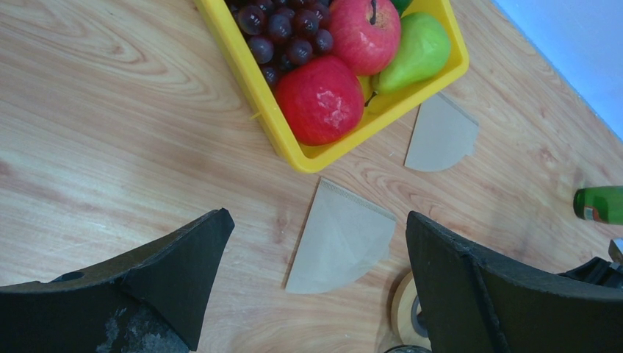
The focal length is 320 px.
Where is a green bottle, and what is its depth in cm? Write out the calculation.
Position in the image: (598, 201)
Edge pixels: (598, 187), (598, 221)
Span in pixels = 221 - 187 = 34 px
True span ~ 6.1 cm
Depth = focal length * true span / span in pixels = 320 * 6.1 / 34 = 57.4 cm
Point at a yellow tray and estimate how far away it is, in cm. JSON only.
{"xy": [308, 158], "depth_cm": 26.2}
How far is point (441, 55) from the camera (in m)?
0.319
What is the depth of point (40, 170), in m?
0.224
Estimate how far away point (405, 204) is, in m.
0.387
